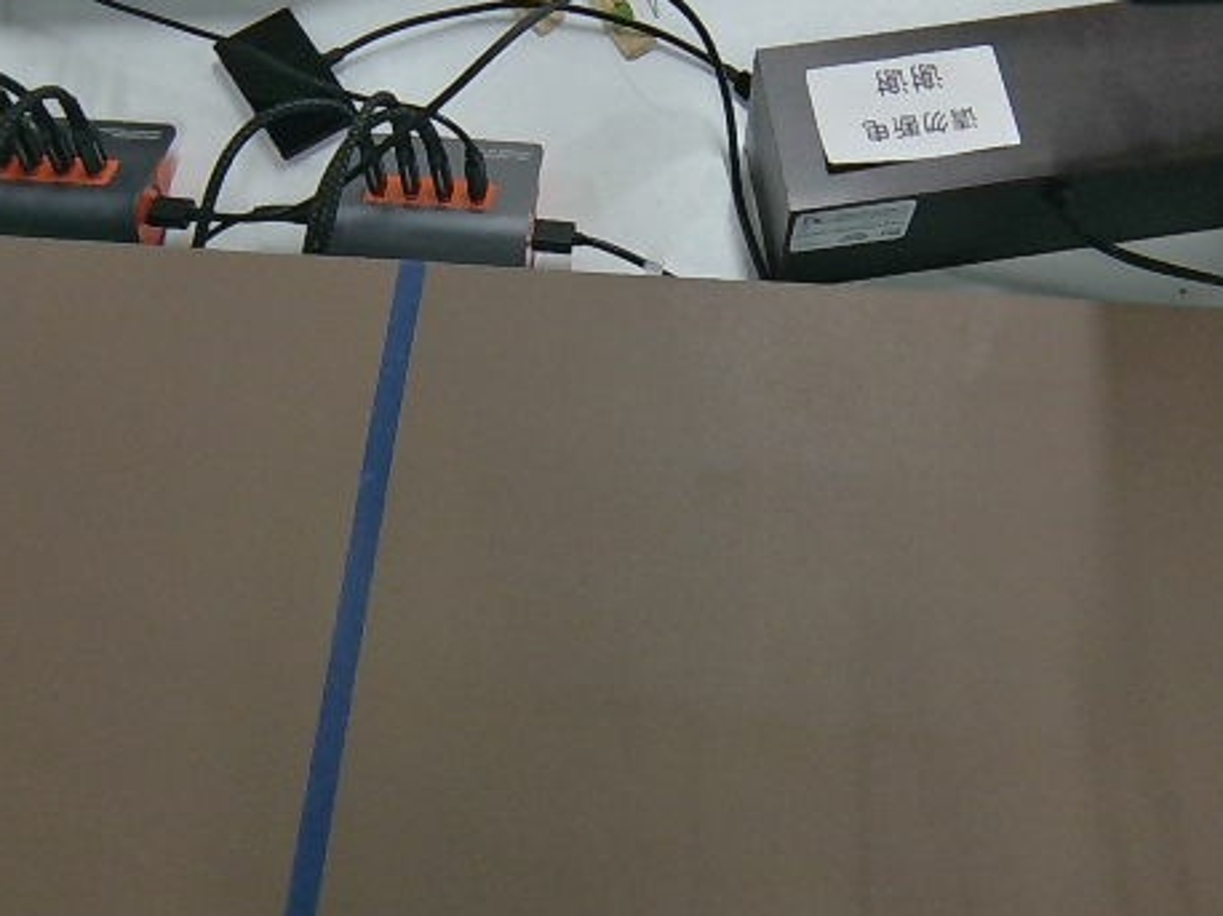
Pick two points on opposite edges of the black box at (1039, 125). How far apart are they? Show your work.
Actual span: about 9.9 cm
Endpoints: (1026, 17), (1056, 250)
Apparent span = sqrt((1056 - 1026)^2 + (250 - 17)^2) = 235 px
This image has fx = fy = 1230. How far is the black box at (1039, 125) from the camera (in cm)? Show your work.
Distance = focal length * actual span / apparent span = 1230 * 9.9 / 235 = 51.8 cm
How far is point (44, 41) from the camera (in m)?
0.613
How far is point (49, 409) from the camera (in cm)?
43.8
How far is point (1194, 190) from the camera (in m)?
0.521
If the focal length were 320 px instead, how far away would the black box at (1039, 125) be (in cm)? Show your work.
Distance = focal length * actual span / apparent span = 320 * 9.9 / 235 = 13.5 cm
